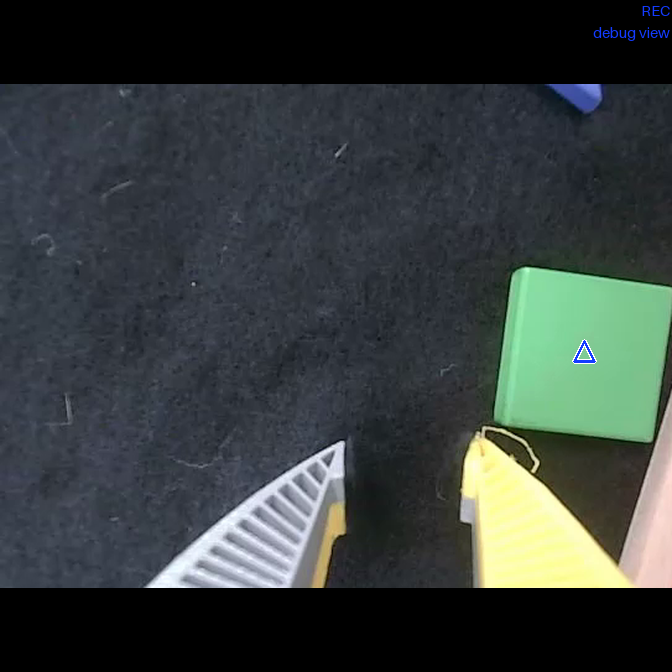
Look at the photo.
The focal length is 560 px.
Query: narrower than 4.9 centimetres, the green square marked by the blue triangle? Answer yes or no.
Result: Yes
